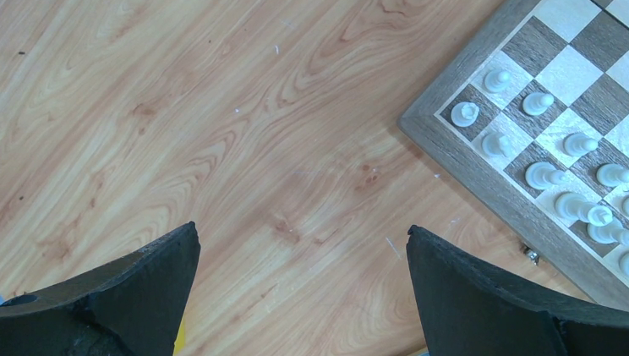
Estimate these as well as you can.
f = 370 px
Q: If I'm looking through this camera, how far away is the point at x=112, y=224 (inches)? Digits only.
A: 14.6
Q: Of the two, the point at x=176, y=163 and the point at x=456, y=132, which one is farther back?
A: point at x=176, y=163
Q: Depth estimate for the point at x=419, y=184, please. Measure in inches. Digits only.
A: 12.0
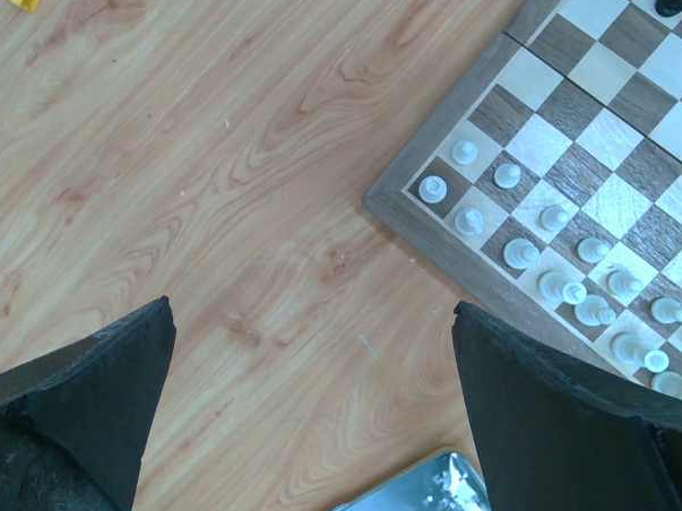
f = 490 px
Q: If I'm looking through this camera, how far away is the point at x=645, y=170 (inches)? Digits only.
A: 12.2
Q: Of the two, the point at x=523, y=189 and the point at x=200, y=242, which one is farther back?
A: point at x=200, y=242
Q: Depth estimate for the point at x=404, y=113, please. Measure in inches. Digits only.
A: 13.9
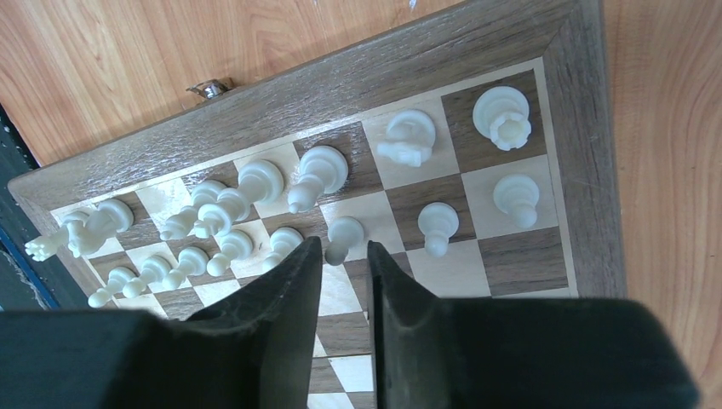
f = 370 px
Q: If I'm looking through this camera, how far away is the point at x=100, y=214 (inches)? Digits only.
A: 7.0
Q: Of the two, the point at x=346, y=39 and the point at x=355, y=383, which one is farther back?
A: point at x=355, y=383
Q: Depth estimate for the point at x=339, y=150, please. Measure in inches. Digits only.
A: 5.8
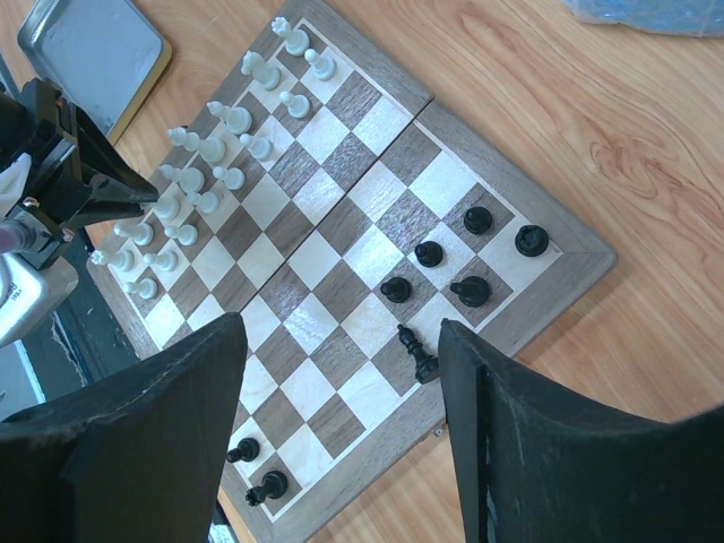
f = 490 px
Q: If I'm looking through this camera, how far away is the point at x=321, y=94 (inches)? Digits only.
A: 13.0
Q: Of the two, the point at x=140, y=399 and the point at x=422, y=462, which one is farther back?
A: point at x=422, y=462
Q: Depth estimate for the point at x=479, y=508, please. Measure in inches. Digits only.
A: 3.8
